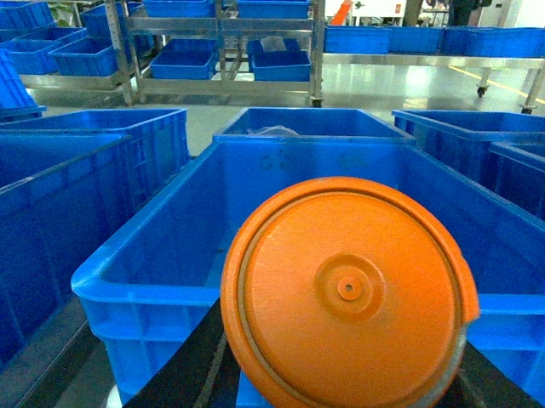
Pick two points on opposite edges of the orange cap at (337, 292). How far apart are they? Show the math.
Physical size ≈ 4.8 cm
Endpoints: (221, 292), (476, 292)
Apparent size = 476 − 221 = 255 px
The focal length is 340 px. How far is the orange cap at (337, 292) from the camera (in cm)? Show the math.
Depth = focal length × physical size ÷ apparent size = 340 × 4.8 ÷ 255 = 6.4 cm
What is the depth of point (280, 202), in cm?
6.8
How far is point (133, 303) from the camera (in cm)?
17.1
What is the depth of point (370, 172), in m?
0.567
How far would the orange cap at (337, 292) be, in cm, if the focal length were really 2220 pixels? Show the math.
Depth = focal length × physical size ÷ apparent size = 2220 × 4.8 ÷ 255 = 41.8 cm
